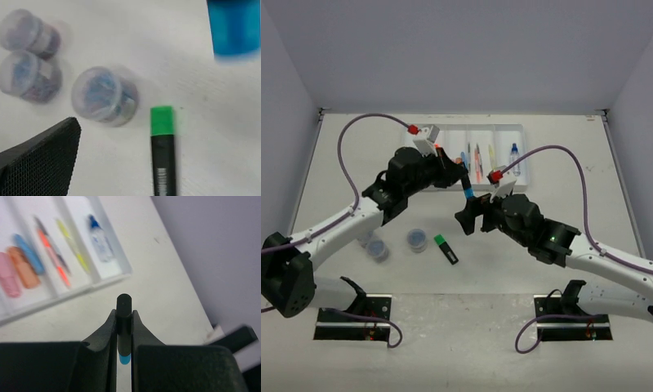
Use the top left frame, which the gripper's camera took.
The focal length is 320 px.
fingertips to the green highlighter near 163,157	19.4 centimetres.
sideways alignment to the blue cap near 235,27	Right 3.2 centimetres.
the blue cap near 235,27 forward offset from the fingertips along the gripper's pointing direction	4.2 centimetres.
